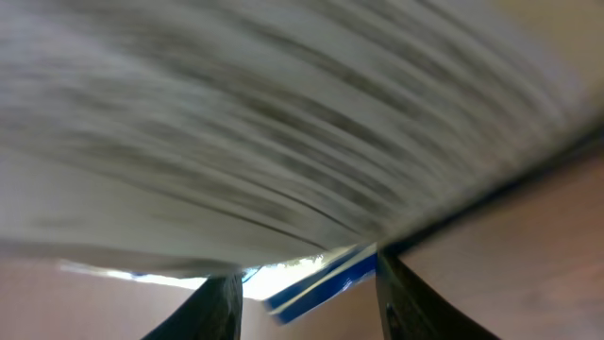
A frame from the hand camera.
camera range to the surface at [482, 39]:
92mm
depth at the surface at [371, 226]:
128mm
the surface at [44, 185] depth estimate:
86mm
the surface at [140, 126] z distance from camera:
82mm
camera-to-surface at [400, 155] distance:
110mm
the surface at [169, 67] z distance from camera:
76mm
